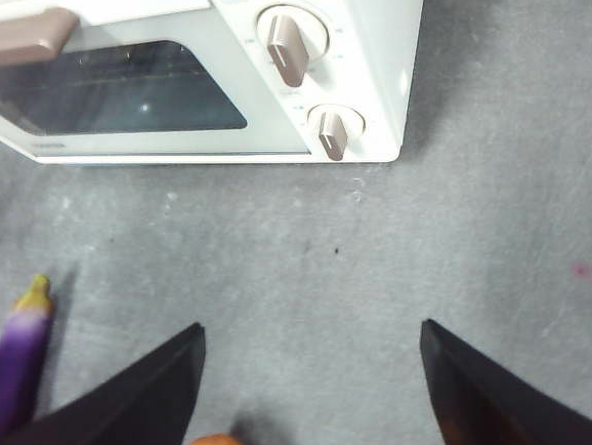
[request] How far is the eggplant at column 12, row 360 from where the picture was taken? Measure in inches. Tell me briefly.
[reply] 14.9 inches or so.
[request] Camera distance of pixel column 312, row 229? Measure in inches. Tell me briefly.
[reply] Around 14.1 inches.
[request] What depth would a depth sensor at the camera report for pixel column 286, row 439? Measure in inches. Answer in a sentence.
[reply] Pixel column 286, row 439 sits about 11.9 inches away.
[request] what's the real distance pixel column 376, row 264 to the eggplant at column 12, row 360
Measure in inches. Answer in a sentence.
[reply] It comes to 11.8 inches.
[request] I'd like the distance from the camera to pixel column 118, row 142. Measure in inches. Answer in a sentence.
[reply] It's about 15.6 inches away.
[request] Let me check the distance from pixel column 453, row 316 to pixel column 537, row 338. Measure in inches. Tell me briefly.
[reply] Somewhere around 1.9 inches.
